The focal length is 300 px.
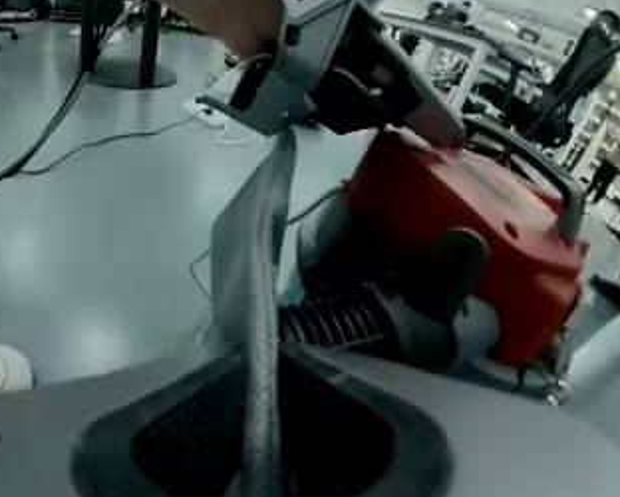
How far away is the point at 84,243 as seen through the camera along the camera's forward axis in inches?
21.91

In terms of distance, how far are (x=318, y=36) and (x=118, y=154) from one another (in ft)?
3.002

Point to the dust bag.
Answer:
(259, 344)

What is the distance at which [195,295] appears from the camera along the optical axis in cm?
59.2

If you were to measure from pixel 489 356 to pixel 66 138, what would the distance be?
46.00 inches

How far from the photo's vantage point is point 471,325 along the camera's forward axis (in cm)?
16.8

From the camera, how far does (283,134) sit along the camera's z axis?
206 mm

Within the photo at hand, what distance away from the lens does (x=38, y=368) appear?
37.3 centimetres

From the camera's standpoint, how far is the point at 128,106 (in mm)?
1028

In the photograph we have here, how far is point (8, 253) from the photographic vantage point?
0.454m

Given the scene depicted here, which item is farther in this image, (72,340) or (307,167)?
(307,167)

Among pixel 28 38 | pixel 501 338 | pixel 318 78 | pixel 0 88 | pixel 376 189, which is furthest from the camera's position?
pixel 28 38

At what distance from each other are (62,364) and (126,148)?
713 millimetres

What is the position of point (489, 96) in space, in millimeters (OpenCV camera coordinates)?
(1215, -943, 1686)

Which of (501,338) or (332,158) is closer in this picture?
(501,338)

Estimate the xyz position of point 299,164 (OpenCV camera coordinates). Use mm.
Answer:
(-39, -328, 1133)

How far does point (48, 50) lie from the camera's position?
4.114ft

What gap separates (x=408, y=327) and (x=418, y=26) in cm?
244.7

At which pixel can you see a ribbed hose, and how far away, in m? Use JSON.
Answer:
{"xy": [346, 323], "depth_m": 0.151}
